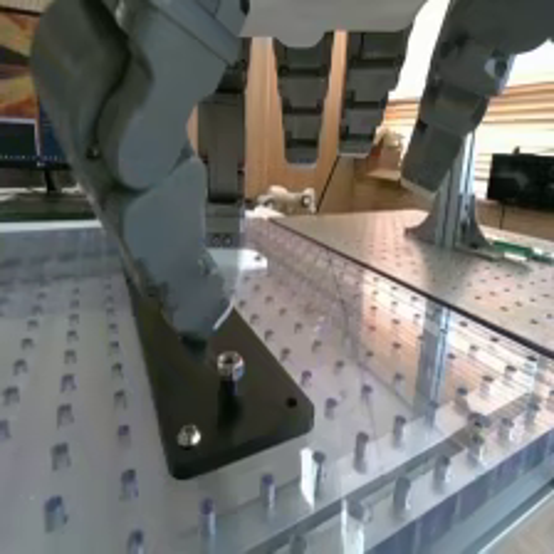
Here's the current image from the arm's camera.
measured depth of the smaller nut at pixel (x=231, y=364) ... 15.8 cm
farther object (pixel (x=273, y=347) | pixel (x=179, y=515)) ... pixel (x=273, y=347)
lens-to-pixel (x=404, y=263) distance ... 40.4 cm
